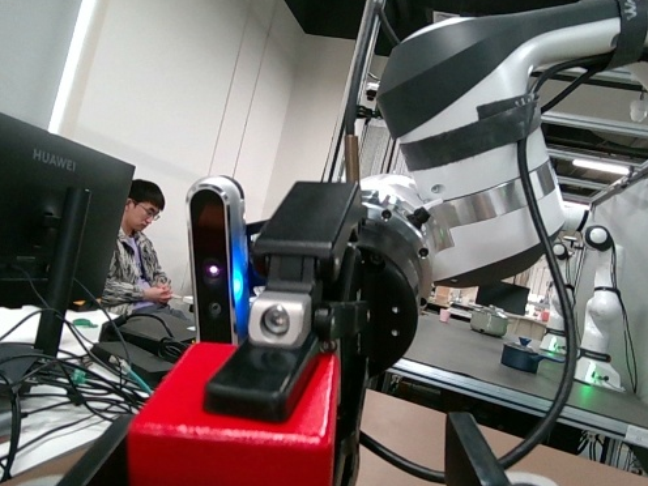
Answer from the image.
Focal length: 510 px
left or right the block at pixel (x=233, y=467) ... left
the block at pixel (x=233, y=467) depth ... 0.116 metres
